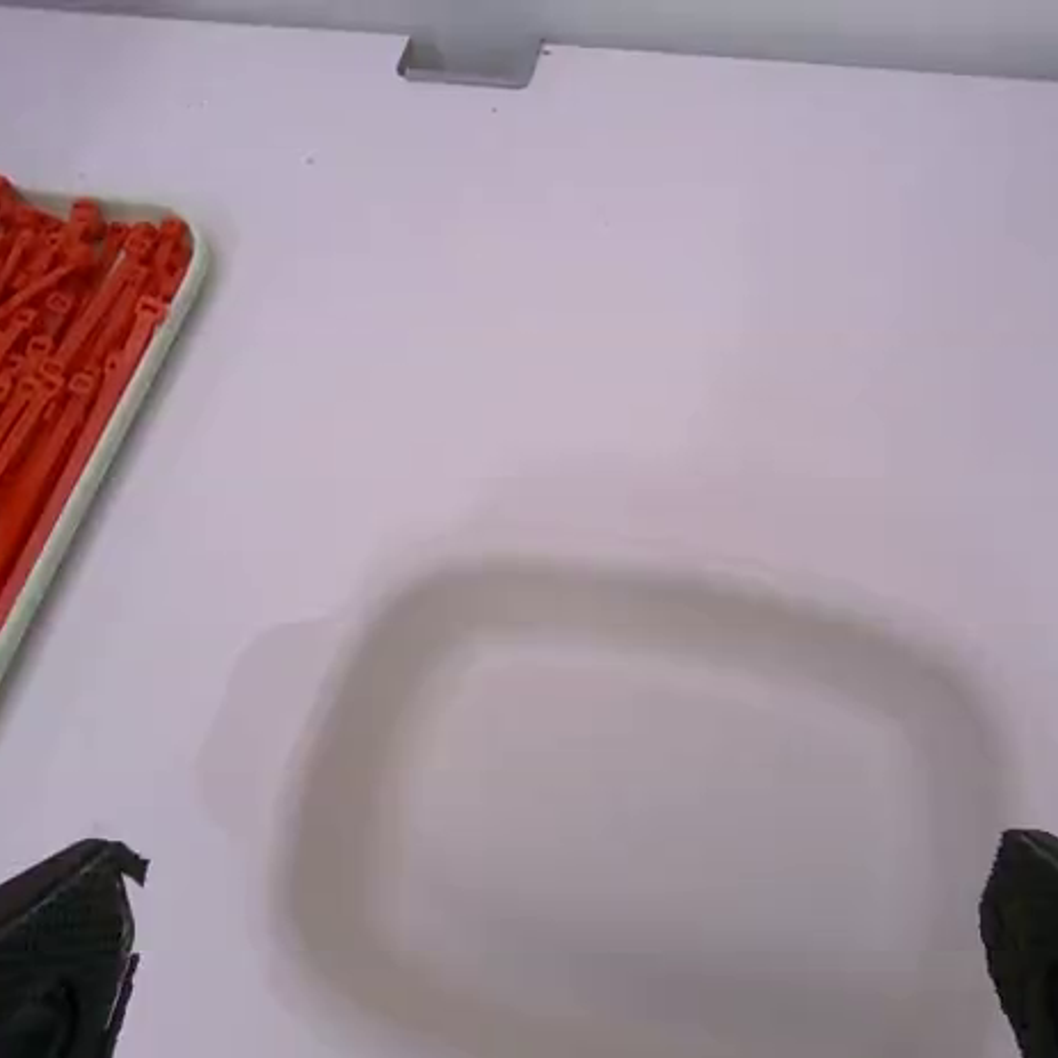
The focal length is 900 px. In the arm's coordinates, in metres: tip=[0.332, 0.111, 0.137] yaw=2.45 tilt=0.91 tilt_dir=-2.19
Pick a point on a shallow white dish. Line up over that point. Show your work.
Shallow white dish: pixel (624, 800)
Going straight down, the gripper lands at: (624, 953)
Offset right in the image ≈ 0.002 m
Offset up in the image ≈ 0.042 m
Image right, in the arm's axes = (cos(yaw), sin(yaw)) = (cos(2.45), sin(2.45)) = (-0.770, 0.638)
Image up, in the arm's axes = (-sin(yaw), cos(yaw)) = (-0.638, -0.770)
Move = offset right · image right + offset up · image up = 0.002 · (-0.770, 0.638) + 0.042 · (-0.638, -0.770) = (-0.028, -0.031) m
Goal = tip + move = (0.332, 0.111) + (-0.028, -0.031) = (0.304, 0.080) m
Distance to move = √((-0.028)² + (-0.031)²) = 0.042 m
Lined up already (within 0.02 m)? 0.042 ≥ 0.02, so no
